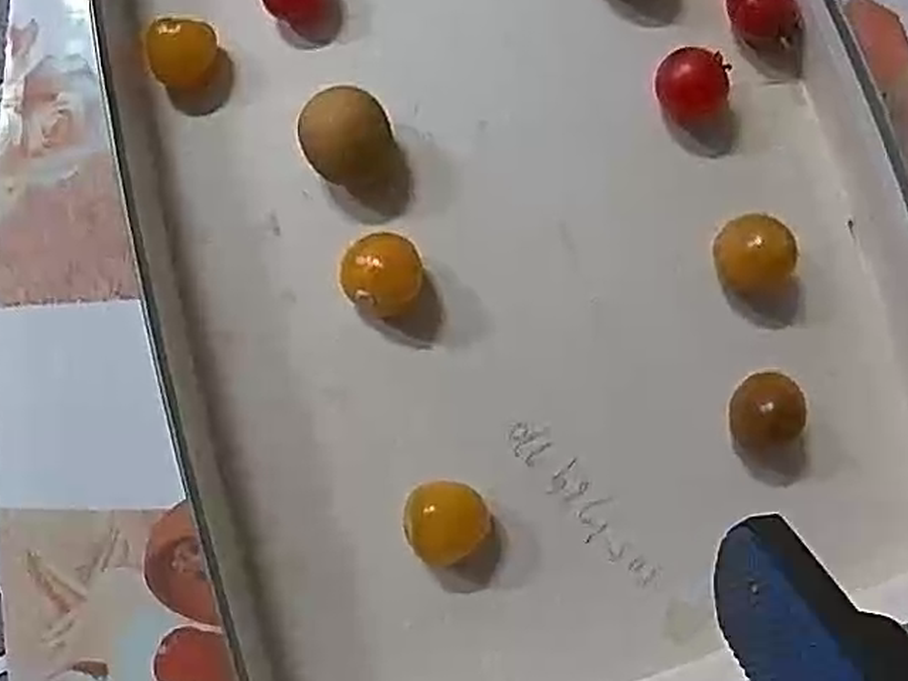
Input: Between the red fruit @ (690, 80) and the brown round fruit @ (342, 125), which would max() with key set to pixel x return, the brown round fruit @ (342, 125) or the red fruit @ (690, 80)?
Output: the red fruit
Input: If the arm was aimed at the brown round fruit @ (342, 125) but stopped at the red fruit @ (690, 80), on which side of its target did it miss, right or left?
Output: right
